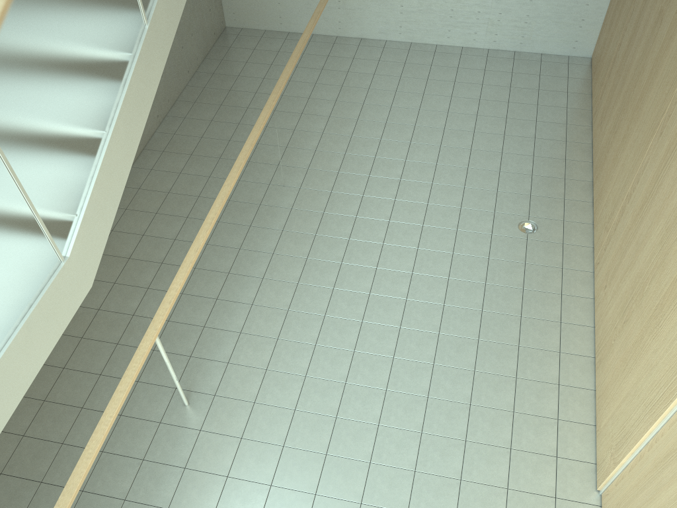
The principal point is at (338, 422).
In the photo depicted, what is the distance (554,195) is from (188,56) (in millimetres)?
4590

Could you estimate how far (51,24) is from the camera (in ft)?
8.07

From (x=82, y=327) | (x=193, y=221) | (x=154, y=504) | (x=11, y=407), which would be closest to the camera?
(x=11, y=407)

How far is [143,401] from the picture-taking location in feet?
14.3

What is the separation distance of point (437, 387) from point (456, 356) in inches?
13.8

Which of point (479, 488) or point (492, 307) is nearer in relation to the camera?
point (479, 488)

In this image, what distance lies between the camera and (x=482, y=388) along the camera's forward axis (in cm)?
433

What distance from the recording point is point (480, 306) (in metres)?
4.77

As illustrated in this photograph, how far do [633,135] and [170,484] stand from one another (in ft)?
14.8

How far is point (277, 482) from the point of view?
396cm

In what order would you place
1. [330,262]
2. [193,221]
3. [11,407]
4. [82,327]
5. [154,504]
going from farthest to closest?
[193,221]
[330,262]
[82,327]
[154,504]
[11,407]

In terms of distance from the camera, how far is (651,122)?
4.11 m

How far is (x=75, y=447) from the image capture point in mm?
4148

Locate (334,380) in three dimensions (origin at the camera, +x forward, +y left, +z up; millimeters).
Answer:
(4409, 34, 331)

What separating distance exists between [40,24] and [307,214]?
3.21 m

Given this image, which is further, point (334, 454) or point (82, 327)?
point (82, 327)

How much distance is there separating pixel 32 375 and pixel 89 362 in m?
1.95

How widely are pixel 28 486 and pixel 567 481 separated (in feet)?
12.4

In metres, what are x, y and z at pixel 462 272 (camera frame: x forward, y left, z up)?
(4.99, -1.10, 1.33)

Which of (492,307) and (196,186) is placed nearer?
(492,307)

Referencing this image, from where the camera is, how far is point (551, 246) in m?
5.14

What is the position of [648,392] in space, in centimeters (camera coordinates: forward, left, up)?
(327, -181, 17)

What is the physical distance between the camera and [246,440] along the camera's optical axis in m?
4.14
